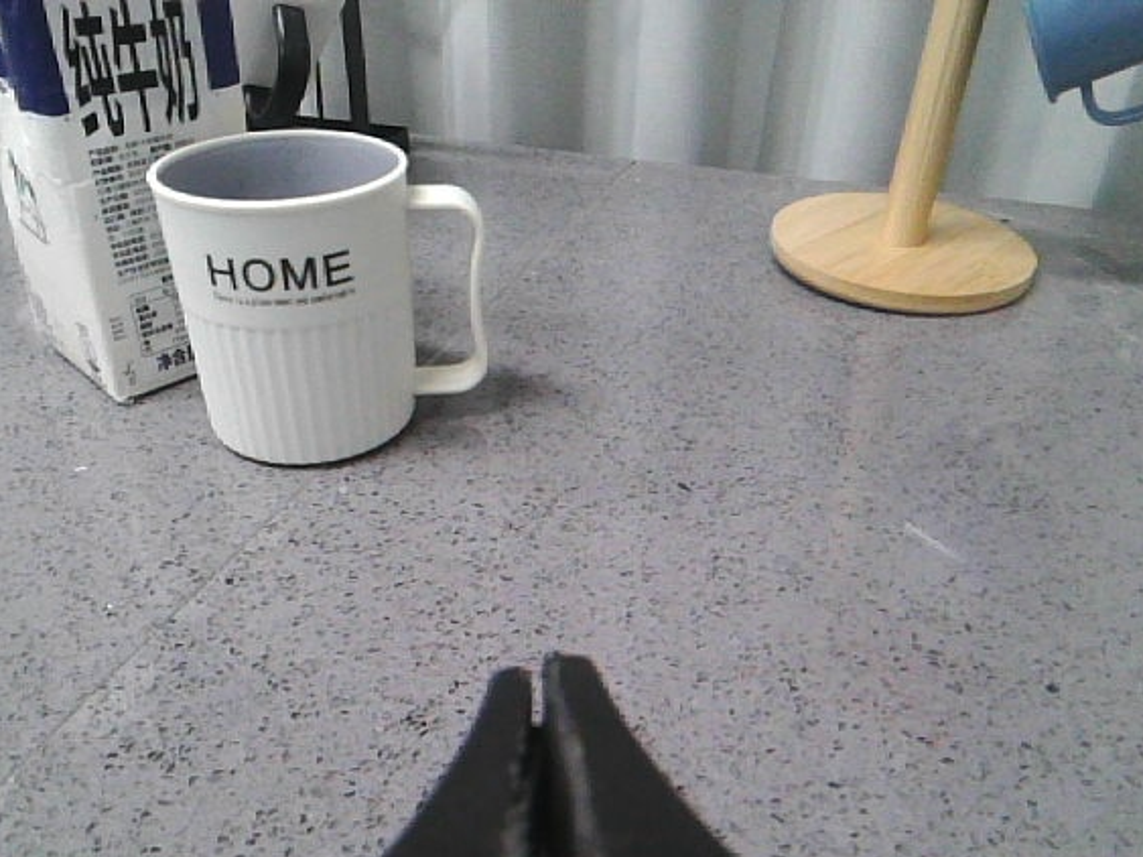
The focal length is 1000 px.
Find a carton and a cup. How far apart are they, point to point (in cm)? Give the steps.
Carton: pixel (84, 193), depth ~ 33.9 cm
Cup: pixel (313, 289), depth ~ 31.4 cm
Offset in the image plane ~ 8.9 cm
Depth offset = 33.9 - 31.4 = 2.5 cm
Distance = sqrt(offset in the image plane**2 + depth offset**2) = sqrt(8.9**2 + 2.5**2) = 9.2 cm
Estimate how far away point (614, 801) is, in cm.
8.2
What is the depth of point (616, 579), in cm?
30.6
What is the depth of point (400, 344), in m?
0.353
